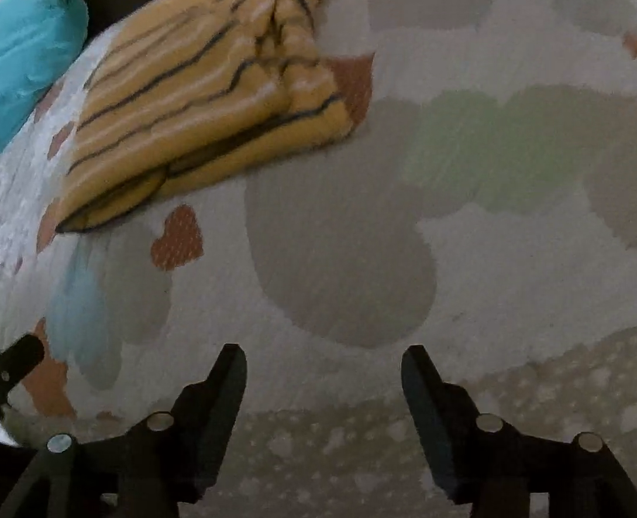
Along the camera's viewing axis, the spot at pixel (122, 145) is 20.0cm out.
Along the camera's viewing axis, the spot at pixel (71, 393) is 20.3cm out.
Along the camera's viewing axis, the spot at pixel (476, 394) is 13.3cm out.
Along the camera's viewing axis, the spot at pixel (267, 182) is 20.2cm out.
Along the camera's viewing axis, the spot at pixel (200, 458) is 6.8cm out.
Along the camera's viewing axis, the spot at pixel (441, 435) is 7.5cm out.
